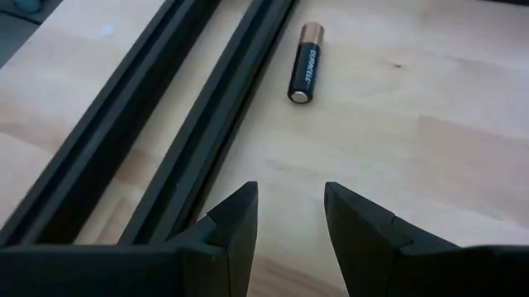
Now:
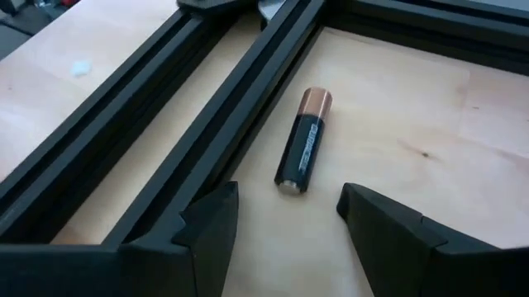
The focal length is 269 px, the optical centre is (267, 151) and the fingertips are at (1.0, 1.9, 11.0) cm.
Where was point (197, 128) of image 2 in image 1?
[219, 69]
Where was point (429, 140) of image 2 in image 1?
[399, 56]
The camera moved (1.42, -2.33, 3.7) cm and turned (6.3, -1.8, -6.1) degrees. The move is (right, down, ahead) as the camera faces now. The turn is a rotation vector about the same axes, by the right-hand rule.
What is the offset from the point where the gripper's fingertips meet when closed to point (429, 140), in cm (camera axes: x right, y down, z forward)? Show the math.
Match in image 1: (399, 56)
Lens distortion: small
Without the rotation = (399, 56) rotated by (-6.3, 1.8, 6.1) degrees = (413, 101)
Parallax in y = 101 − 140 = -39 px
Pixels from centre = 101 − 151 = -50 px
Depth = (focal length × move down − pixels from centre × move ahead) ÷ parallax = (269 × (-2.33) − (-50) × 3.7) ÷ (-39) = (-626.77 − (-185)) ÷ (-39) = -441.77 ÷ (-39) = 11.3 cm
Right of the camera = (x − centre x) × depth ÷ focal length = (429 − 267) × 11.3 ÷ 269 = 6.8 cm
Down from the camera = (y − centre y) × depth ÷ focal length = (140 − 151) × 11.3 ÷ 269 = -0.5 cm
Offset = (right, down, depth) − fingertips = (6.8, -0.5, 11.3) − (1.0, 1.9, 11.0) = (5.8, -2.4, 0.3) cm
Between the fingers? no
